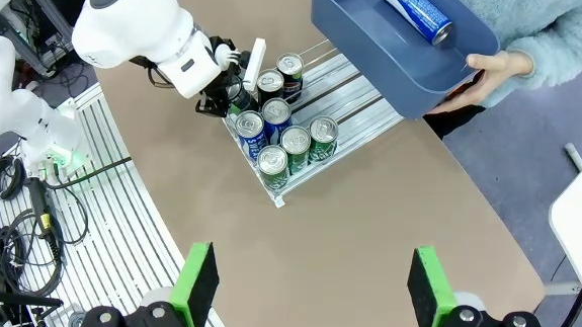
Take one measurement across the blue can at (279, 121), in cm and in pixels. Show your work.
Real size ≈ 4.6 cm
Opposite edges: (264, 121), (291, 121)
Apparent size = 291 - 264 = 27 px
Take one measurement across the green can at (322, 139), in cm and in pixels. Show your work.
Real size ≈ 4.3 cm
Opposite edges: (311, 139), (336, 139)
Apparent size = 336 - 311 = 25 px
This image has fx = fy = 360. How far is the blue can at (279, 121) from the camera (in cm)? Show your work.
Distance = focal length · real size / apparent size = 360 · 4.6 / 27 = 61.3 cm
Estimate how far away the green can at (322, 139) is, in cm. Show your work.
Distance = focal length · real size / apparent size = 360 · 4.3 / 25 = 61.9 cm
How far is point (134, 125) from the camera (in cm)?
78.2
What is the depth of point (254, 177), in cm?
74.2
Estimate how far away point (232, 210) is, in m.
0.718
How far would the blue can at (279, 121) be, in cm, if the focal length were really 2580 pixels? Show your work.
Distance = focal length · real size / apparent size = 2580 · 4.6 / 27 = 439.6 cm
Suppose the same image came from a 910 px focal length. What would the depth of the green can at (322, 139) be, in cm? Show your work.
Distance = focal length · real size / apparent size = 910 · 4.3 / 25 = 156.5 cm
